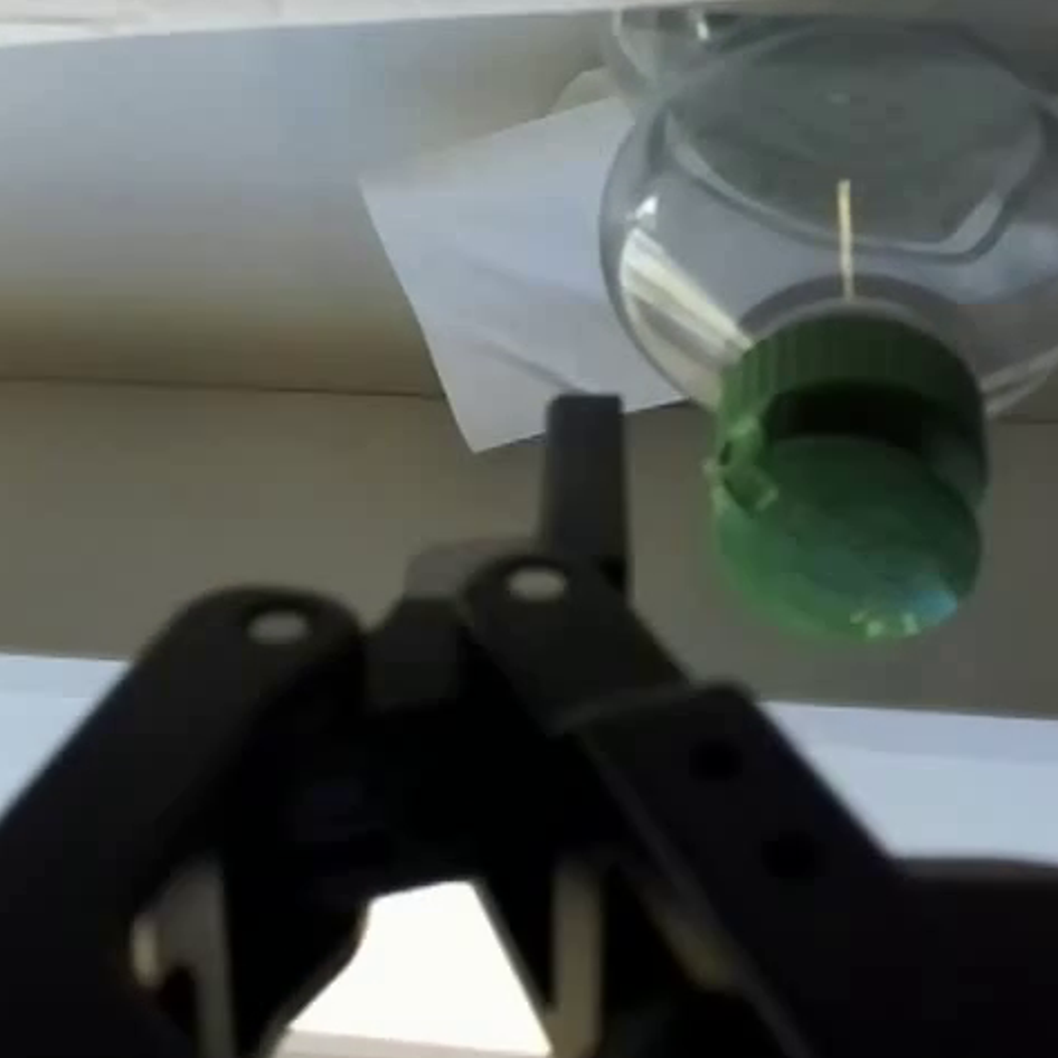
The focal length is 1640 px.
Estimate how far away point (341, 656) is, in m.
0.114
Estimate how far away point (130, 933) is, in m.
0.088
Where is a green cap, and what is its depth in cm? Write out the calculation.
Location: (846, 470)
Edge pixels: (831, 637), (862, 314)
Size in pixels = √((862 − 831)² + (637 − 314)²) = 324 px
Physical size ≈ 3.5 cm
Depth = focal length × physical size ÷ size in pixels = 1640 × 3.5 ÷ 324 = 17.7 cm
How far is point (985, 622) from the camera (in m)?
0.422
